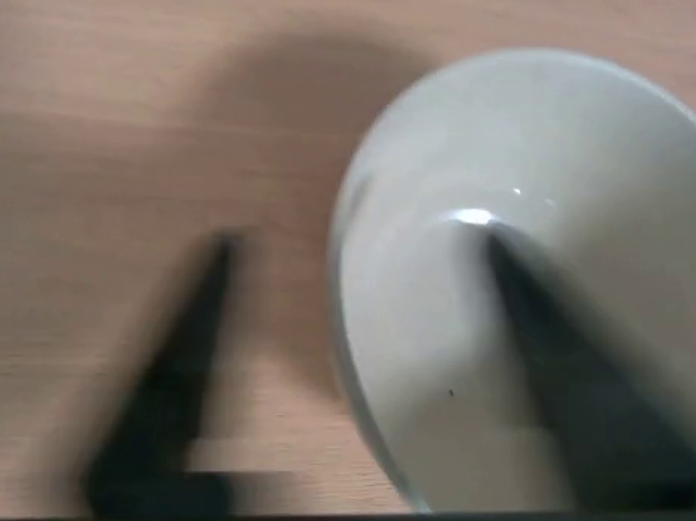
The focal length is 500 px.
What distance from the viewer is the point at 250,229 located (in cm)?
16.0

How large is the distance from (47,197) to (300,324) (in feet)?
0.281

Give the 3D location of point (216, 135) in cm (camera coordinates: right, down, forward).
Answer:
(-4.4, -4.1, 16.2)

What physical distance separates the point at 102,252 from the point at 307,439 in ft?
0.279

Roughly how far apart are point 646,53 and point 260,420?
0.231m

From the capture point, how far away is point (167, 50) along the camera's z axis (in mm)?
163

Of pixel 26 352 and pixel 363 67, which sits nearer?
pixel 26 352

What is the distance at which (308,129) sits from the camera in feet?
0.566

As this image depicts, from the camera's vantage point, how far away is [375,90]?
0.184 m

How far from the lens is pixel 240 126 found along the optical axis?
0.165 m

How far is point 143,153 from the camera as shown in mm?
154

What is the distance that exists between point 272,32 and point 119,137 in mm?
66

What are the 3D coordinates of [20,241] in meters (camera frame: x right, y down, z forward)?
(-0.094, -0.005, 0.138)

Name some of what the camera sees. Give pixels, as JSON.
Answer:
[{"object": "deep bowl", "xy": [575, 270]}]

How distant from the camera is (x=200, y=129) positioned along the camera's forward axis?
16.1 centimetres

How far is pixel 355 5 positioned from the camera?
0.621 ft
